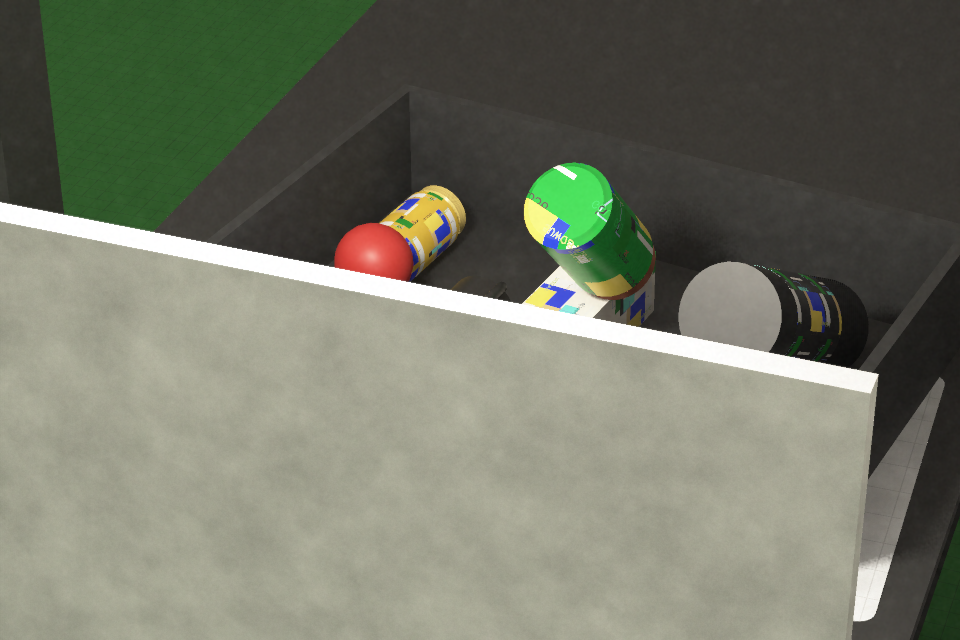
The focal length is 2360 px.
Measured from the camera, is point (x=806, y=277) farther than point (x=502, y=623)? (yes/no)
Yes.
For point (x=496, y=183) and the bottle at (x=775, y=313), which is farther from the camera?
Point (x=496, y=183).
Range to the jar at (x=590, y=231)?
Approximately 6.5 ft.
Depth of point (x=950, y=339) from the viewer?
Approximately 7.0 ft.
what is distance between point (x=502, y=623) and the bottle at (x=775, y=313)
Approximately 1.6 ft.
